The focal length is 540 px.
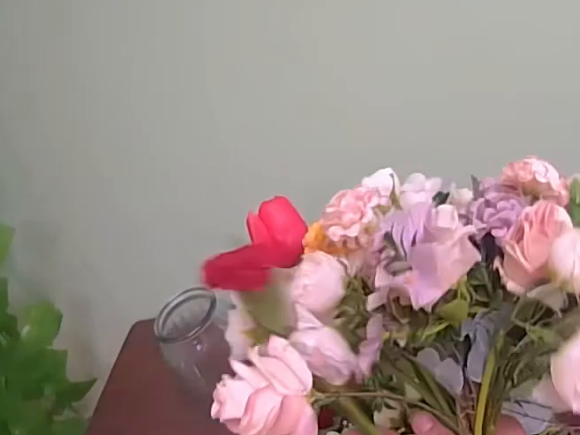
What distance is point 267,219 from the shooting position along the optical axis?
347 millimetres

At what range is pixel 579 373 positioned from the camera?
194mm

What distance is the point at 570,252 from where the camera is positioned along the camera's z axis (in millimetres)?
223

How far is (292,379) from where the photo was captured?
24.7 centimetres

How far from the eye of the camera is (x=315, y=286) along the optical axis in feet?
0.92
